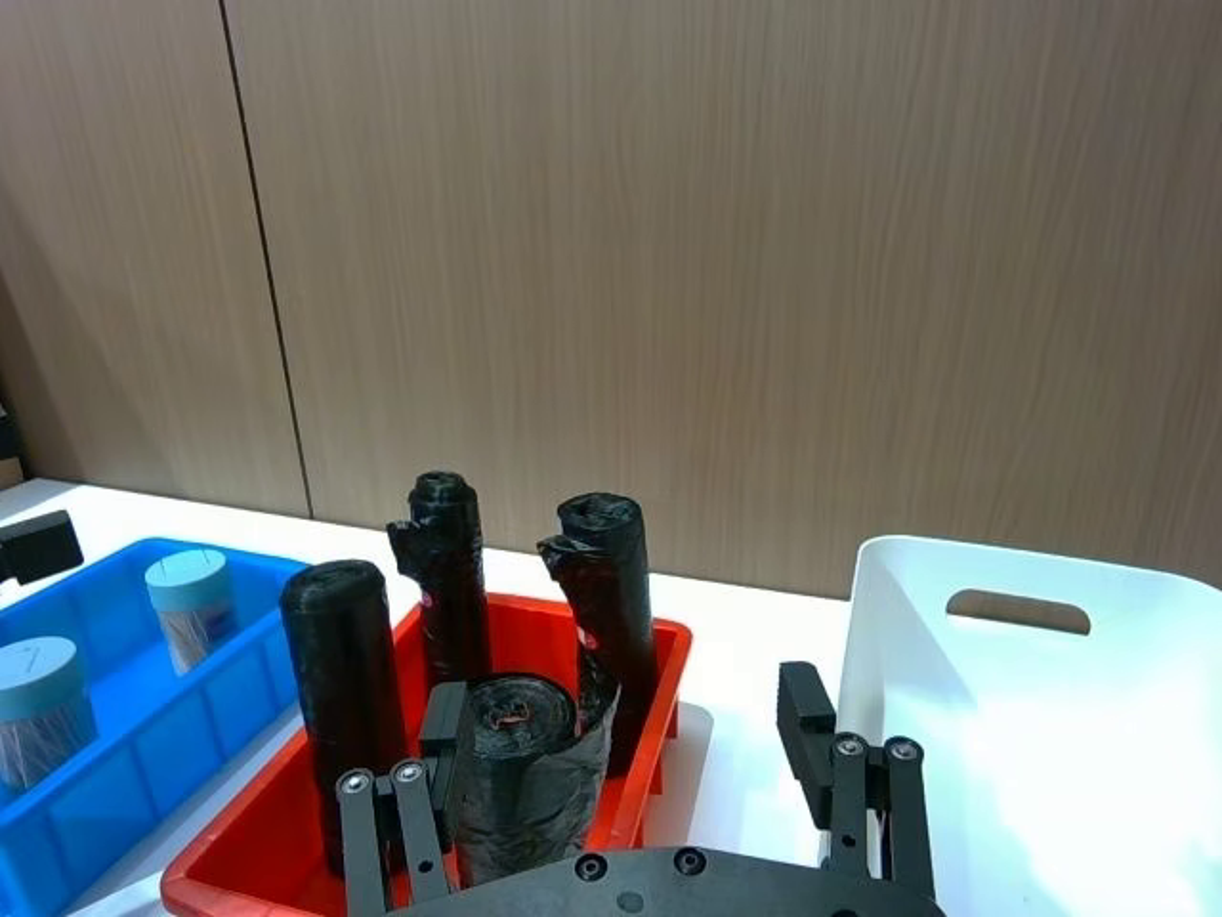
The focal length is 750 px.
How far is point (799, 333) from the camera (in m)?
0.554
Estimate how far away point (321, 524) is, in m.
0.754
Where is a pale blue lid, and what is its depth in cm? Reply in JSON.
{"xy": [41, 669], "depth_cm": 39.7}
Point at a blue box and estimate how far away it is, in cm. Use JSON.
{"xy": [172, 726], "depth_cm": 40.3}
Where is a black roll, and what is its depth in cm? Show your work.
Location: (333, 606)
Edge pixels: (304, 722), (400, 709)
Apparent size = sqrt((400 - 304)^2 + (722 - 709)^2) = 97 px
Real size ≈ 4.3 cm
Depth = focal length * real size / apparent size = 750 * 4.3 / 97 = 33.2 cm
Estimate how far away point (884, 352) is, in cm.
54.0
